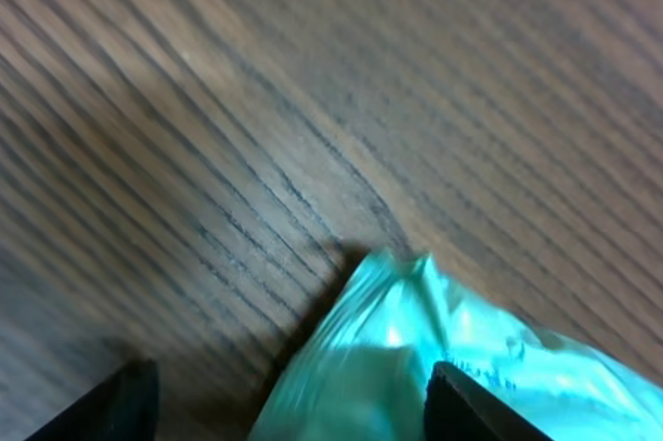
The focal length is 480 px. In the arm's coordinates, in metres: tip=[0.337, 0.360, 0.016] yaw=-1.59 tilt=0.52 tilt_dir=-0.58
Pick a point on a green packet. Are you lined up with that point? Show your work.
Green packet: at (339, 426)
Spot straight below the gripper: (264, 358)
Error right in the picture: about 0.011 m
Error up in the picture: about -0.010 m
Picture right, in the arm's axes = (cos(yaw), sin(yaw)) = (cos(-1.59), sin(-1.59)) = (-0.019, -1.000)
Picture up, in the arm's axes = (-sin(yaw), cos(yaw)) = (1.000, -0.019)
Move = error right * picture right + error up * picture up = 0.011 * (-0.019, -1.000) + (-0.010) * (1.000, -0.019) = (-0.010, -0.011) m
New position = tip + move = (0.337, 0.360) + (-0.010, -0.011) = (0.327, 0.349) m
Length of the move = sqrt((-0.010)^2 + (-0.011)^2) = 0.015 m
Lined up (within 0.02 m)? 0.015 < 0.02, so yes
